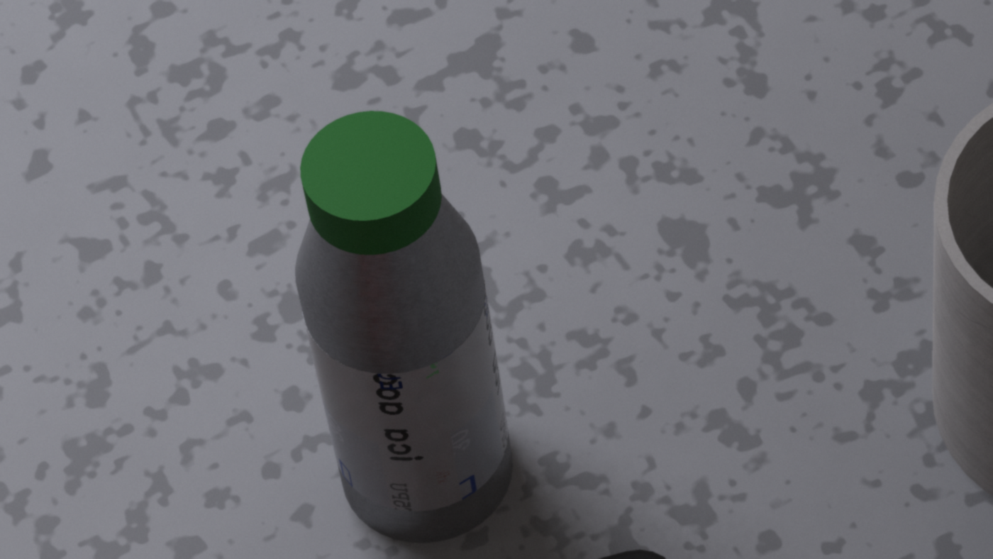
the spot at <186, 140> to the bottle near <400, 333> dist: 169 mm.
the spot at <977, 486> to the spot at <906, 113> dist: 114 mm.
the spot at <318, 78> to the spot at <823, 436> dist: 175 mm.
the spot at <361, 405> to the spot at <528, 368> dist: 83 mm.
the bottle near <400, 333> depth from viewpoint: 854 mm.
